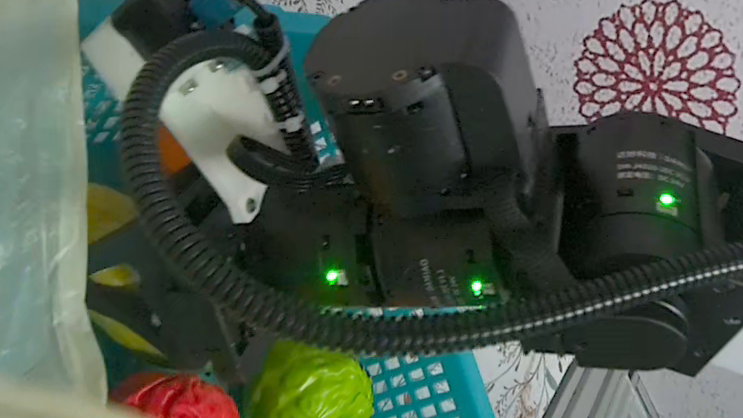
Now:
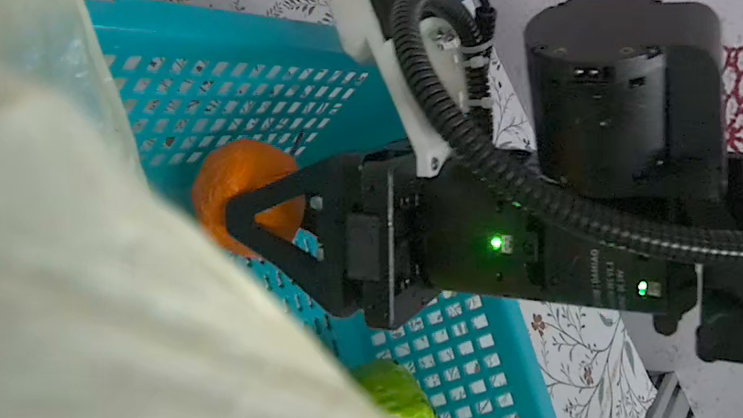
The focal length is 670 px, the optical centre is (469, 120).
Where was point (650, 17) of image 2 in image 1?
moved
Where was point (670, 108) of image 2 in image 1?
moved
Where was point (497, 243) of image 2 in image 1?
moved
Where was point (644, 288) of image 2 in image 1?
moved
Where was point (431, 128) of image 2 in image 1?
moved
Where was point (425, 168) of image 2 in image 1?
moved
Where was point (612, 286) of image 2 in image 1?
moved
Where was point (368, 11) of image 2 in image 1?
moved
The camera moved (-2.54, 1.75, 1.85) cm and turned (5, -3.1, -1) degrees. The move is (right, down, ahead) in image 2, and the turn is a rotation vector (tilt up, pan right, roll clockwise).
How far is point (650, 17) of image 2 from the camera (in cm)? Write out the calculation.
In image 1: it moved, so can't triangulate
Estimated depth ≈ 23.1 cm
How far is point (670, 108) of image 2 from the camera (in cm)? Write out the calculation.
In image 1: it moved, so can't triangulate
Estimated depth ≈ 21.9 cm
